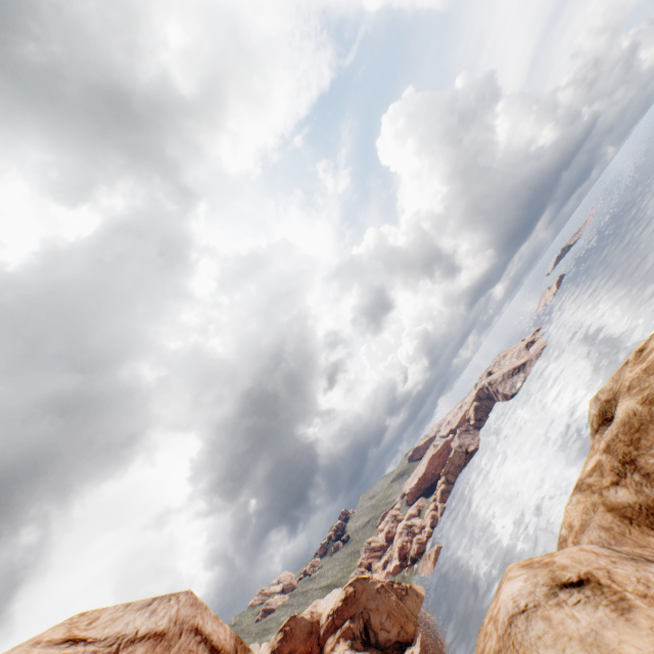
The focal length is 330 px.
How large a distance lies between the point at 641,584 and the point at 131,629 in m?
4.37

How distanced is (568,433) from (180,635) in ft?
305

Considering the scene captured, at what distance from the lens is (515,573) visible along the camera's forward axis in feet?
10.7

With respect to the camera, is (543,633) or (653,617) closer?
(653,617)

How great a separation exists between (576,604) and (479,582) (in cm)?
9186

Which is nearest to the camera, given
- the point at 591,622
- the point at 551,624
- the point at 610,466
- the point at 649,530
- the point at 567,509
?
the point at 591,622

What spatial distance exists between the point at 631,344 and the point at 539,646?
9616cm

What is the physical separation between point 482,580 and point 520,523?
1467 centimetres

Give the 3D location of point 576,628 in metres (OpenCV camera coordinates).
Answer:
(1.68, 2.03, 2.20)

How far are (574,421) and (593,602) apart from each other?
9323cm

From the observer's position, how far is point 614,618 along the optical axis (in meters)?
2.12

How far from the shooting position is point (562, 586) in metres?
2.60

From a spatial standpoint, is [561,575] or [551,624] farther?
[561,575]

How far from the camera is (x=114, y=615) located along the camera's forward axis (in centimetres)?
341

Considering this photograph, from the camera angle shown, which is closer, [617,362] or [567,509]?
[567,509]

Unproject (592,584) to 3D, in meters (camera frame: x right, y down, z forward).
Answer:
(2.00, 1.94, 2.47)

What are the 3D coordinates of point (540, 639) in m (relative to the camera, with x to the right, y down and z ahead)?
(1.51, 2.21, 2.31)

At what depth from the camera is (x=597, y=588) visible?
241cm

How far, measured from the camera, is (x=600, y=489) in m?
4.02

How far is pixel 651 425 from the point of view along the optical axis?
12.5 ft

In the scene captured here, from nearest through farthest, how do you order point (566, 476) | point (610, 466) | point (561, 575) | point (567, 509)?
point (561, 575) < point (610, 466) < point (567, 509) < point (566, 476)

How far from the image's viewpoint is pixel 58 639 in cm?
295

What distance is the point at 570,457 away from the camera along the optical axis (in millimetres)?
67375
